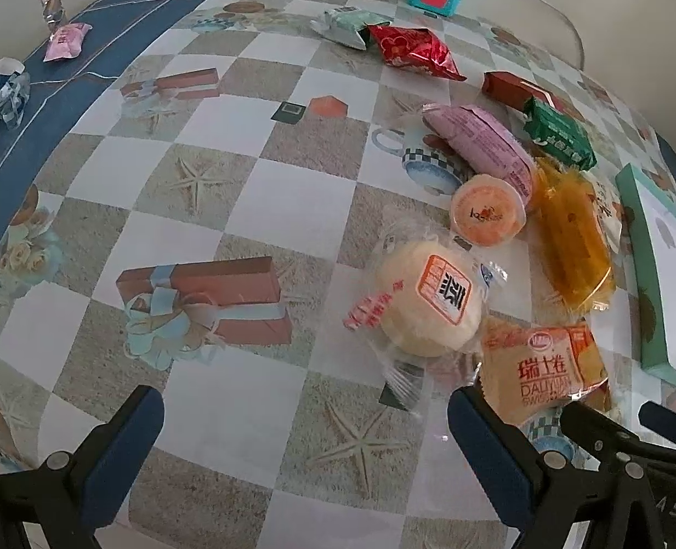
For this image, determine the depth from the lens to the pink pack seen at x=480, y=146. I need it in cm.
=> 21 centimetres.
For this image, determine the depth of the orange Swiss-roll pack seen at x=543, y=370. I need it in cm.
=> 14 centimetres.
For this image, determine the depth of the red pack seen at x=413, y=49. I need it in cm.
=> 24 centimetres.
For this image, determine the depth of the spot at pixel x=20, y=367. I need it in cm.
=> 13 centimetres.
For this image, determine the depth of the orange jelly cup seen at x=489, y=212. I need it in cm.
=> 19 centimetres.
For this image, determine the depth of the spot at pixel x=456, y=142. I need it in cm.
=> 22 centimetres.
